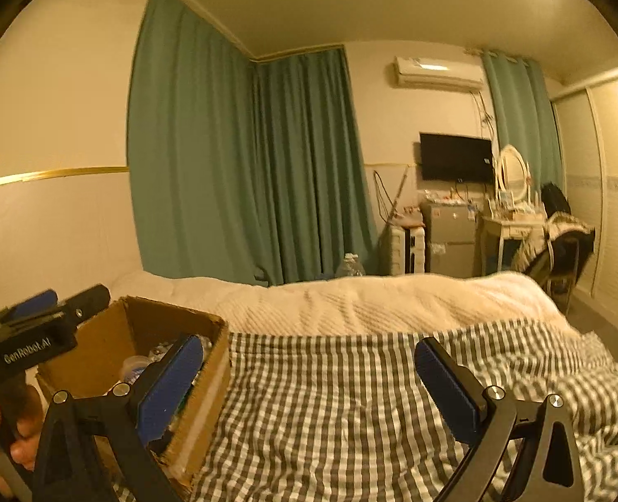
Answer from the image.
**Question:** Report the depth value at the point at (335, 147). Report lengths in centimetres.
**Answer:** I'd estimate 221.4 cm.

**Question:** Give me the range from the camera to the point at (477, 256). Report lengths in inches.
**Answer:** Somewhere near 74.3 in.

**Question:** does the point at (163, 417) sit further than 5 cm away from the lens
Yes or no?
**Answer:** Yes.

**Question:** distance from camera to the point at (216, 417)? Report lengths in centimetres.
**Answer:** Looks like 30.9 cm.

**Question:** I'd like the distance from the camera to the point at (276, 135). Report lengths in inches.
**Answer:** Looks like 91.4 in.

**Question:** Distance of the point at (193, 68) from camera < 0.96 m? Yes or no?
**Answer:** No.

